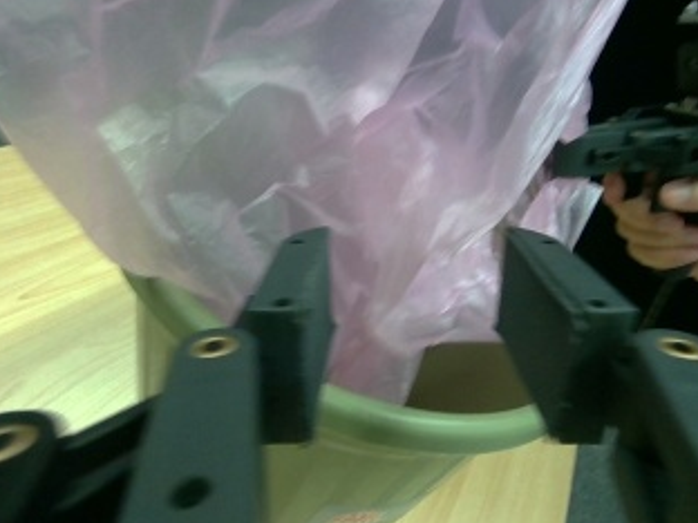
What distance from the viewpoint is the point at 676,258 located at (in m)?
0.299

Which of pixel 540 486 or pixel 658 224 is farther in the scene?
pixel 540 486

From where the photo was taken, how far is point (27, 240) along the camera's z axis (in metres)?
0.404

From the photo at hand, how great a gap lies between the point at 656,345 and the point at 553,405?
19mm

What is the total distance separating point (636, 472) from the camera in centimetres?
6.1

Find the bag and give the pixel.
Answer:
(352, 128)

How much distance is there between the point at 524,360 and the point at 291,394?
0.139 feet

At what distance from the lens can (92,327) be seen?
14.24 inches

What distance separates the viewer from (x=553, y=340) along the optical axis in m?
0.075

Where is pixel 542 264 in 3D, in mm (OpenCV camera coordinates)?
(34, 1, 83)

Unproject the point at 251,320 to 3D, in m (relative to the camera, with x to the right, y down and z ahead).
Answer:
(-0.016, 0.010, 0.084)

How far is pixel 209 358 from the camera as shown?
7.4 cm

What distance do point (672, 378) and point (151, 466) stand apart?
0.063 meters

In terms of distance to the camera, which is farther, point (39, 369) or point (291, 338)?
point (39, 369)

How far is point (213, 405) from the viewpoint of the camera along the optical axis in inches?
2.55

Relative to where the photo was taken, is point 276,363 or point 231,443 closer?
point 231,443

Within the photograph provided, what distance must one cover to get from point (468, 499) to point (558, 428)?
0.313 meters

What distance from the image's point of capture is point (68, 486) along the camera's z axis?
6.5 centimetres
